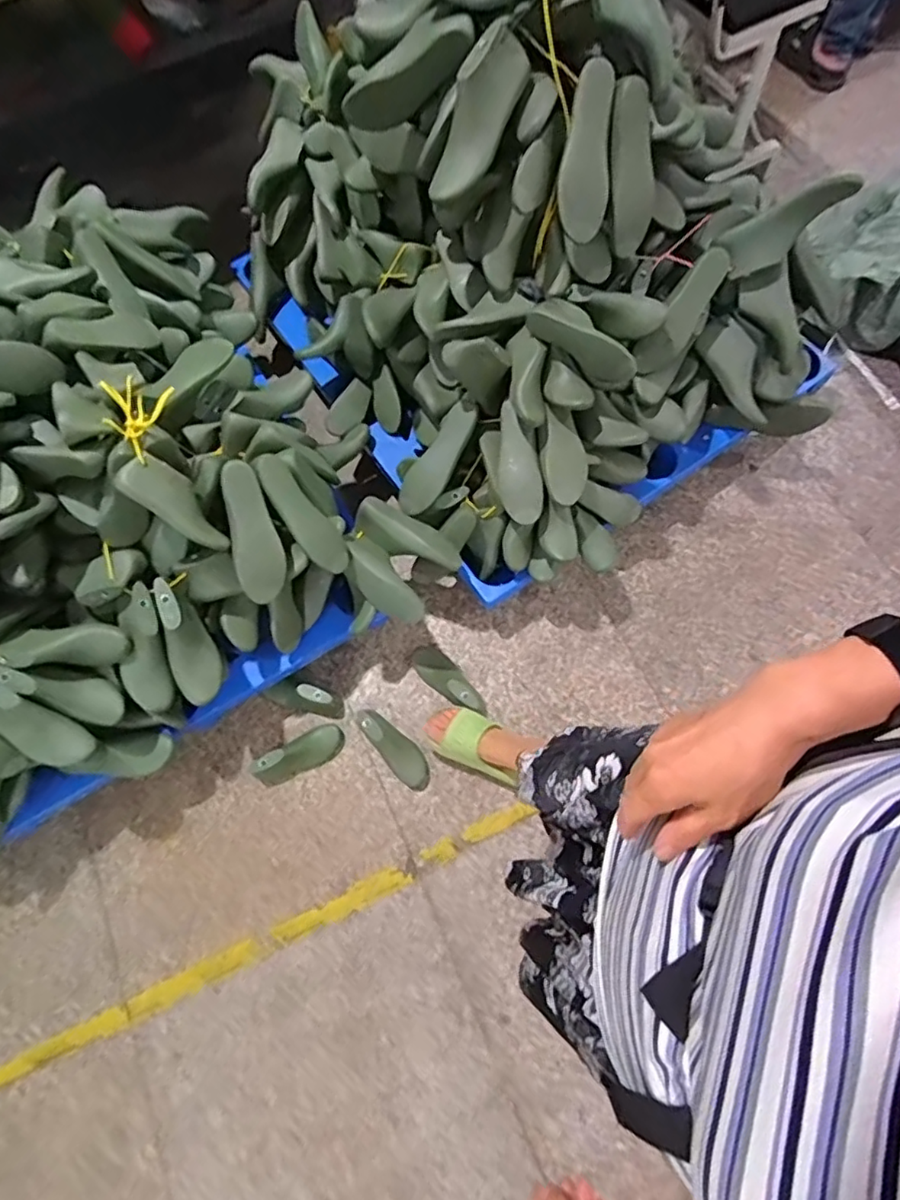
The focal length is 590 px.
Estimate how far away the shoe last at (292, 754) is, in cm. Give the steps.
Opposite edges: (258, 780), (343, 732)
Real span ~ 20.1 cm
Span in pixels = sqrt((343 - 258)**2 + (780 - 732)**2) = 98 px
Depth = focal length * real span / span in pixels = 590 * 20.1 / 98 = 121.0 cm
